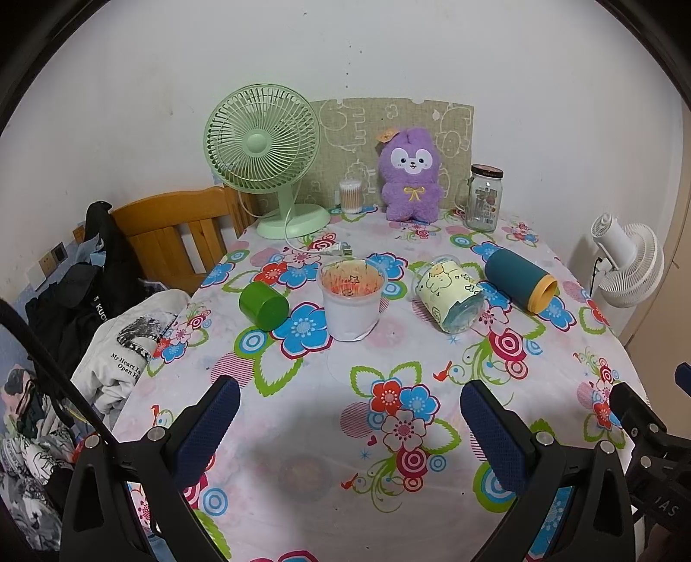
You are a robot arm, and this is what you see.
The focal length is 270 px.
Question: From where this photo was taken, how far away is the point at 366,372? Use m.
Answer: Approximately 0.276 meters

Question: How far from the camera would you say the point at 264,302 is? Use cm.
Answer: Approximately 30.4 centimeters

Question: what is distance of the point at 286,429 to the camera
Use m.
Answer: Approximately 0.228 meters

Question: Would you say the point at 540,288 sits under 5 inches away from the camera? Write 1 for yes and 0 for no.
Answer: 0

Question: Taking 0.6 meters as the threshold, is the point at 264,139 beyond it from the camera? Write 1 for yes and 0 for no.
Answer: 0

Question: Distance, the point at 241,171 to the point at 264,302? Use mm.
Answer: Approximately 276 millimeters

